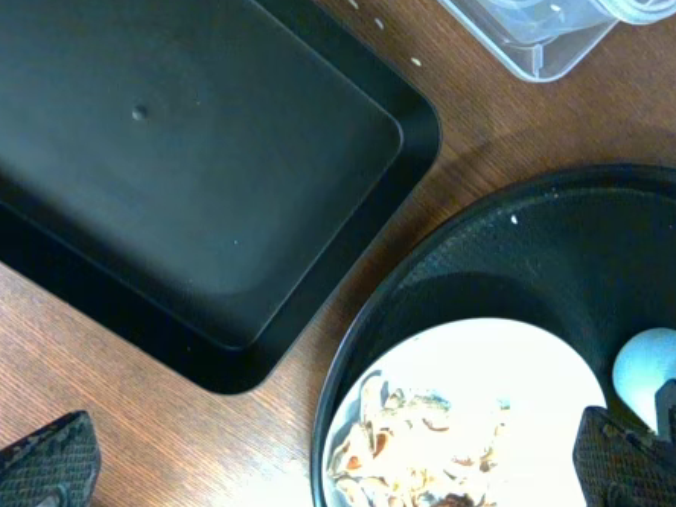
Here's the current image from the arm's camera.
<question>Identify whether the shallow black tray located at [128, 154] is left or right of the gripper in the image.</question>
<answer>left</answer>
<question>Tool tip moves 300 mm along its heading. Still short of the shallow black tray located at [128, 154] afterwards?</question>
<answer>nope</answer>
